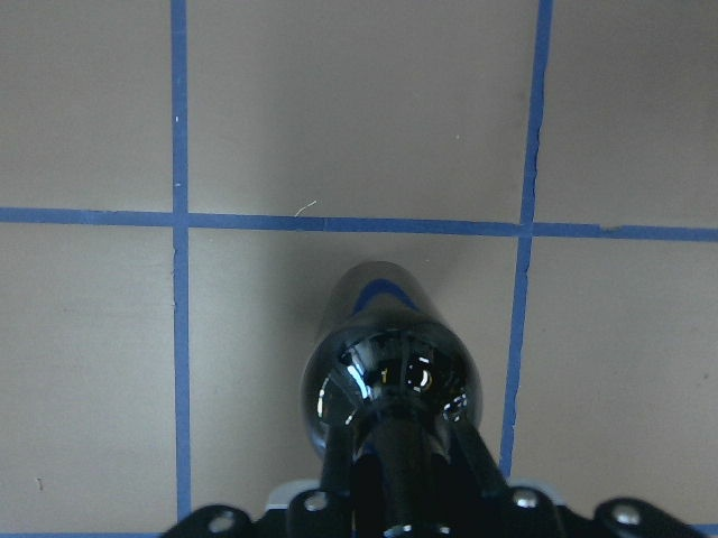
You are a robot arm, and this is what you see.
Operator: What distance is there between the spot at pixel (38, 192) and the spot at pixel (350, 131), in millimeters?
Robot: 213 mm.
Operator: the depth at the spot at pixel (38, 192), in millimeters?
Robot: 347 mm.
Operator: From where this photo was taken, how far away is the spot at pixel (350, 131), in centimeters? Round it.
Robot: 35 cm.
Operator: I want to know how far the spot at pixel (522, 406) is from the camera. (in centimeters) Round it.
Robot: 39 cm.
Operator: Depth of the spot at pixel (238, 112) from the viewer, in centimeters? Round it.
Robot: 35 cm.
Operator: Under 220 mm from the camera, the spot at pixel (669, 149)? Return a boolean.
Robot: False
